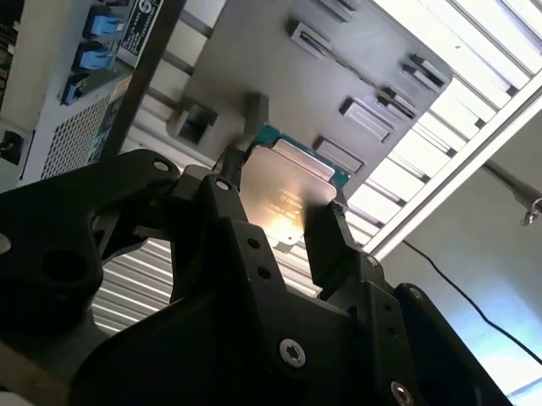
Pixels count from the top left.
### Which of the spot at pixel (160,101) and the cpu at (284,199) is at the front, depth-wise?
the cpu at (284,199)

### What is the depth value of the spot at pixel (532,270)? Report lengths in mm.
approx. 1596 millimeters

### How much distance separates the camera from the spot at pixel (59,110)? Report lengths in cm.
approx. 19.3 centimeters

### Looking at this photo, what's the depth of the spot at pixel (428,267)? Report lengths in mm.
approx. 1589 millimeters

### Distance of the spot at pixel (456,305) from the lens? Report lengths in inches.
approx. 68.6 inches

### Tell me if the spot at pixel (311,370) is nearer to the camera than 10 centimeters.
yes

